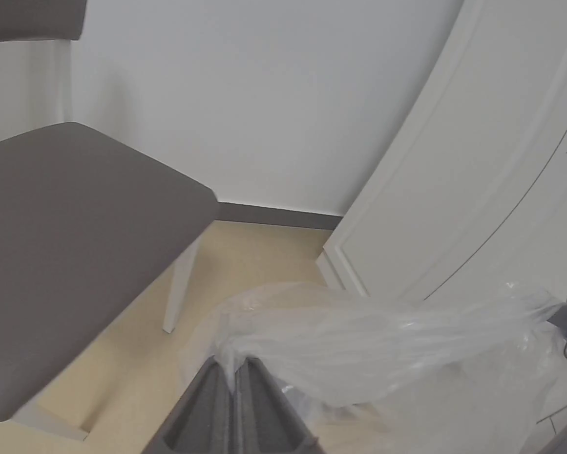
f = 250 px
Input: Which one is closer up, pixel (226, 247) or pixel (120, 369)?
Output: pixel (120, 369)
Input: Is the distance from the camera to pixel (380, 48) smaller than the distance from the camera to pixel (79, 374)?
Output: no
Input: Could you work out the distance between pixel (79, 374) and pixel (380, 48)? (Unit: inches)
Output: approx. 49.2 in
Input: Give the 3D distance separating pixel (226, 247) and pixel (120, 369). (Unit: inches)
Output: approx. 21.5 in
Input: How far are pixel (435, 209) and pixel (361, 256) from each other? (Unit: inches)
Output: approx. 11.5 in
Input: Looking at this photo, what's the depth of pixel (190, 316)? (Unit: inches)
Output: approx. 25.5 in
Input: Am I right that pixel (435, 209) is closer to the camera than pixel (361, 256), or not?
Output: yes
